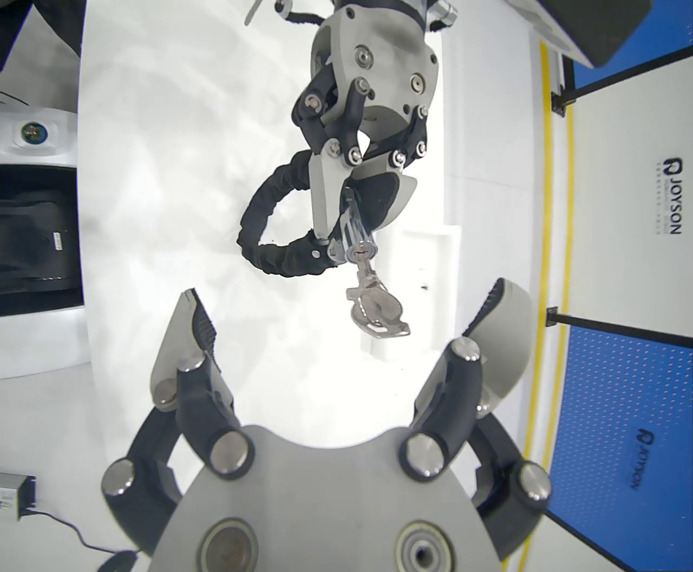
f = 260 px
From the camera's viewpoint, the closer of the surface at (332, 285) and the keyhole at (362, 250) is the keyhole at (362, 250).
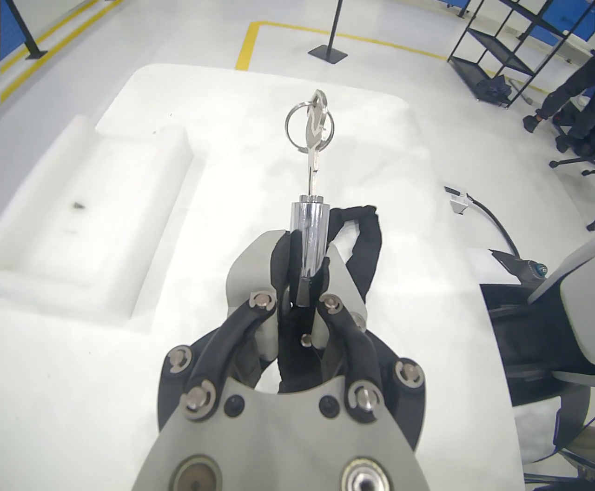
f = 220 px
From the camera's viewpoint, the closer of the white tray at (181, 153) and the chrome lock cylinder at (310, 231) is the chrome lock cylinder.
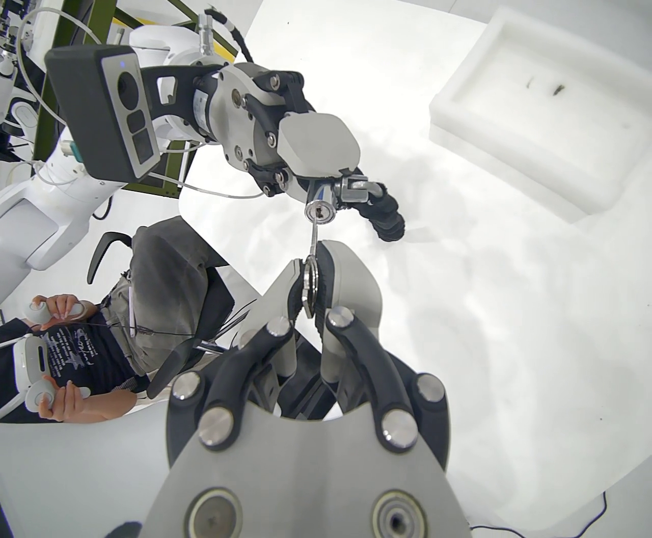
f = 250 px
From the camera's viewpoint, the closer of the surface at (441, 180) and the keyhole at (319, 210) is the keyhole at (319, 210).
